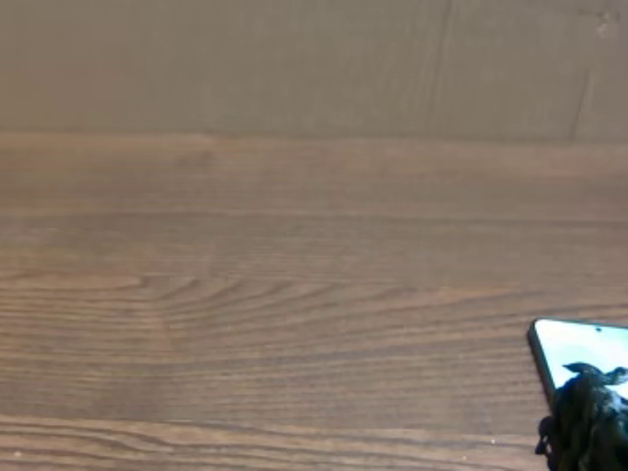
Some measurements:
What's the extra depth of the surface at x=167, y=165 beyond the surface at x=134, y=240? Something like 4.2 inches.
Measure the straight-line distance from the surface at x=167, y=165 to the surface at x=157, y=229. Best guess: 4.4 inches.
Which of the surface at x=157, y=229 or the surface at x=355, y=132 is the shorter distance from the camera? Pretty sure it's the surface at x=157, y=229.
